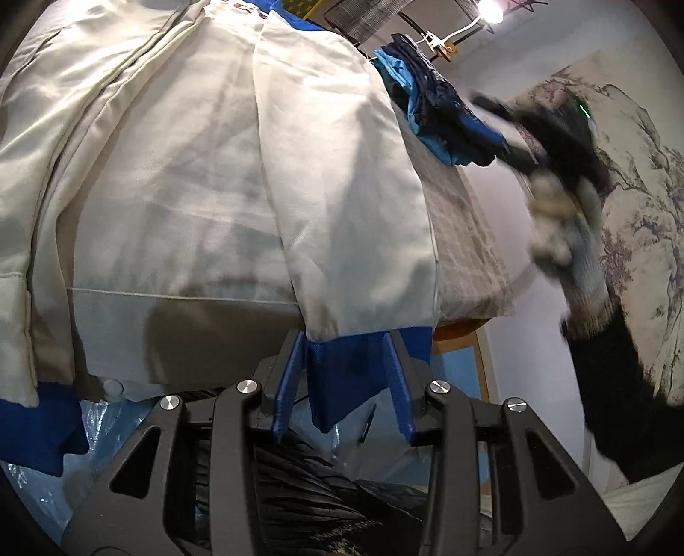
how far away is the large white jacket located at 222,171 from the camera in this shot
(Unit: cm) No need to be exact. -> 14 centimetres.
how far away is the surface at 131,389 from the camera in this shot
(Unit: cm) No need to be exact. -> 9 centimetres.
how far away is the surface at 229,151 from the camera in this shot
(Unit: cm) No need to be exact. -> 15 centimetres.
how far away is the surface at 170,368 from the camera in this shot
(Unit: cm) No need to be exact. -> 10 centimetres.
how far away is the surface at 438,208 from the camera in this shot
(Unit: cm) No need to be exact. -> 36 centimetres.
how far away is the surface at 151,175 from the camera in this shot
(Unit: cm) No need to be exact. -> 10 centimetres.
